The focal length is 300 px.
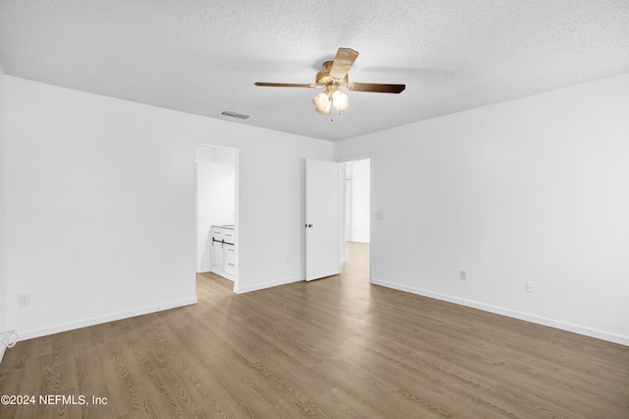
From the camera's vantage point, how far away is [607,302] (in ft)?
9.58

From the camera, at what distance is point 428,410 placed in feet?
6.24

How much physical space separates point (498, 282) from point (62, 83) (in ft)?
17.5

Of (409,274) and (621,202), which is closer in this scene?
(621,202)

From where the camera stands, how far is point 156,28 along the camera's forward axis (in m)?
2.10

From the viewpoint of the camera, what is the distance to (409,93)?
331cm

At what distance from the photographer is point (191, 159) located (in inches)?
158

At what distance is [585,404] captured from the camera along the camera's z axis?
1970 mm

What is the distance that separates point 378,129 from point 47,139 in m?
4.23

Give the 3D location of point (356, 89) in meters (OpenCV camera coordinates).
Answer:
(0.34, -0.99, 2.45)

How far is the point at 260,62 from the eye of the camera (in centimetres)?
258

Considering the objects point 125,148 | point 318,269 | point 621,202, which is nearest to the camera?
point 621,202

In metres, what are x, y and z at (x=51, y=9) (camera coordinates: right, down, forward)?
(-1.67, -1.27, 1.89)

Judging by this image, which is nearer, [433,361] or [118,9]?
[118,9]

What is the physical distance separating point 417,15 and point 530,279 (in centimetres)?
312

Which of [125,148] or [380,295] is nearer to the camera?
[125,148]

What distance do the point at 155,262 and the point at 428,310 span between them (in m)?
3.49

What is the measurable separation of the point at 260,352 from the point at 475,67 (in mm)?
3194

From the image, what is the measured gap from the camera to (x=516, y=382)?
7.27 ft

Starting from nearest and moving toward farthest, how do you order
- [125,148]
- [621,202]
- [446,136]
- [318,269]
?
[621,202], [125,148], [446,136], [318,269]

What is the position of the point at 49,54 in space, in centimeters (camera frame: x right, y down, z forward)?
(-219, -128, 247)

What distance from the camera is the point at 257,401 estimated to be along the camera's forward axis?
200 centimetres

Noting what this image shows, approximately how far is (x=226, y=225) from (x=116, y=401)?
13.0 feet
